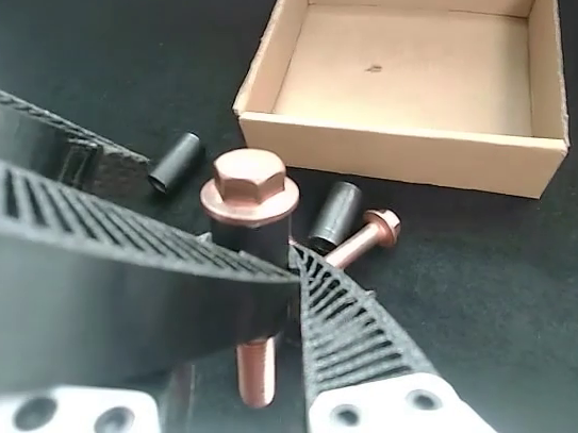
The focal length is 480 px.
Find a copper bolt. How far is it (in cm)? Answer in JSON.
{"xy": [246, 184], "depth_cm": 11.0}
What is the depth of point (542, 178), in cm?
24.4
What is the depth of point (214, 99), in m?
0.342
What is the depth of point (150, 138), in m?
0.328
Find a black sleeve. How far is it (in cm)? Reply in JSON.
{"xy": [246, 233], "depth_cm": 11.2}
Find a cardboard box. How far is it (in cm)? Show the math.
Location: (395, 151)
Opposite edges: (261, 41), (564, 79)
Size in the image = √((564 − 261)² + (79 − 41)²) = 305 px
True size ≈ 16.8 cm
Depth = focal length × true size / size in the image = 480 × 16.8 / 305 = 26.4 cm
